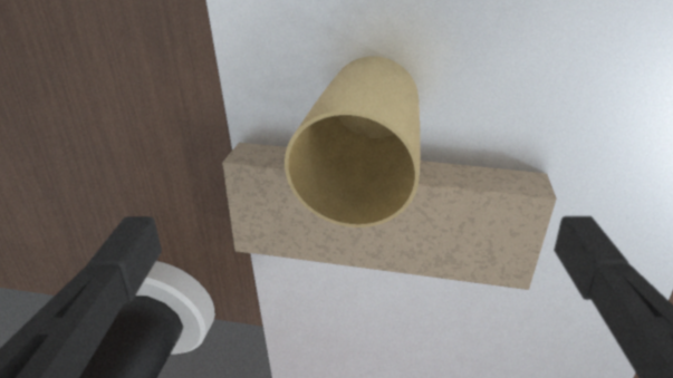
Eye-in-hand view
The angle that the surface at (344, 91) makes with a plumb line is 2 deg.
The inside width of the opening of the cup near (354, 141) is 5.5 cm.
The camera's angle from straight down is 36 deg.
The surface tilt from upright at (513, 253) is 90 deg.
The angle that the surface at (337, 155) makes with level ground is 87 deg.
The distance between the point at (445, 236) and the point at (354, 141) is 7.9 cm.
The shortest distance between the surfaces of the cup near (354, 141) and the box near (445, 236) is 1.0 cm.
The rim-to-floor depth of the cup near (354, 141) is 7.9 cm.
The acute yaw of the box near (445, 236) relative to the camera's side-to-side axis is 0 deg.
